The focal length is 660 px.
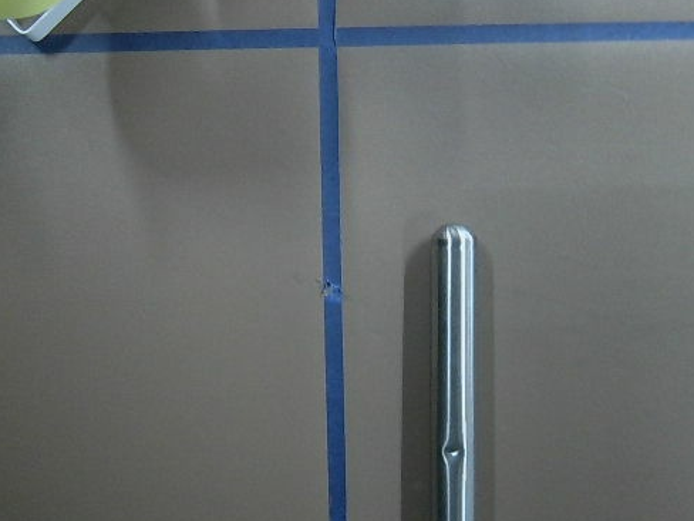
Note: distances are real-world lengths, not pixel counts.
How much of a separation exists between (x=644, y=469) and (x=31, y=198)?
366 millimetres

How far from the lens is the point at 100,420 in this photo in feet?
1.159

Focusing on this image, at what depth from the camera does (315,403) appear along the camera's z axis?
360mm

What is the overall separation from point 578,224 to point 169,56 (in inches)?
9.27

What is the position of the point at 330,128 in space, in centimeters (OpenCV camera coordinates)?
(-0.9, -7.0, 35.7)

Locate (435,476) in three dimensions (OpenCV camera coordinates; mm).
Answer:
(48, 116, 355)

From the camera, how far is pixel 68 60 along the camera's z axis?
348 mm

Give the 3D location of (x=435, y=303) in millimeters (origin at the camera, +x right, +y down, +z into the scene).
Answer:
(47, 23, 356)

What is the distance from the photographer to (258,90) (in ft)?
1.161

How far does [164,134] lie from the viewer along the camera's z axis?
352 mm

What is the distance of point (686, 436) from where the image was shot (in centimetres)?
37.1

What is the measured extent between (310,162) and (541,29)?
5.54 inches

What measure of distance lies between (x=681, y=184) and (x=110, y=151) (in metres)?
0.307

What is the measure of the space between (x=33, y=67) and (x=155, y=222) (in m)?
0.103

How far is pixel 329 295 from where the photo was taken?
0.359 meters

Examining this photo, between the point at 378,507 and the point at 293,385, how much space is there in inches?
3.29

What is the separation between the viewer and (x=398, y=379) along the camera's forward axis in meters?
0.361

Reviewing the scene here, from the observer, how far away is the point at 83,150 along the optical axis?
1.146 ft
